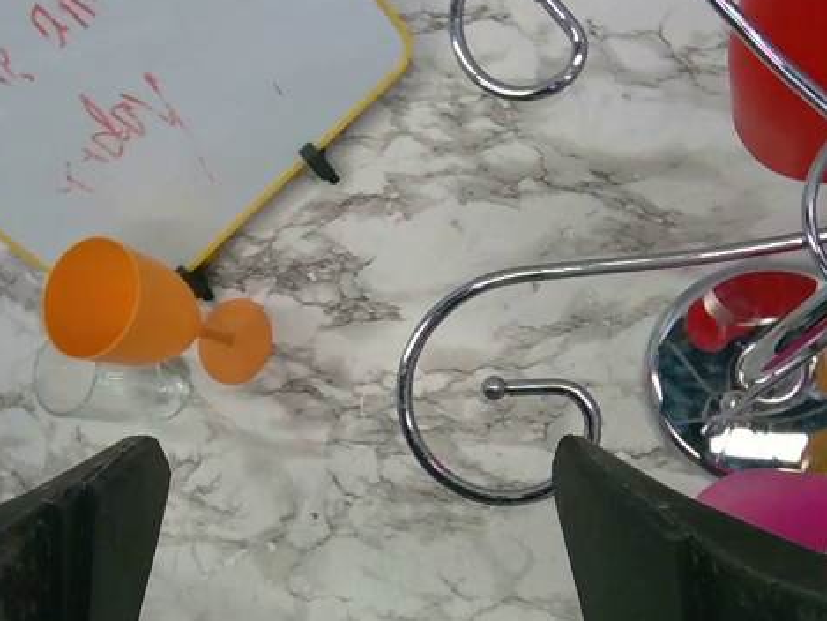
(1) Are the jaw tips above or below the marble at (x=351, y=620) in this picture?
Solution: Above
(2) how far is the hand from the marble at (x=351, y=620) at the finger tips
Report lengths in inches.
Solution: Approximately 16.3 inches
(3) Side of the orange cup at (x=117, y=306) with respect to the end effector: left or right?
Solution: Left
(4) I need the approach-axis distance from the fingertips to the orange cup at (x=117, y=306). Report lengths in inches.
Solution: Approximately 10.9 inches
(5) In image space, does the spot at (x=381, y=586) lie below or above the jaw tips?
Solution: Below
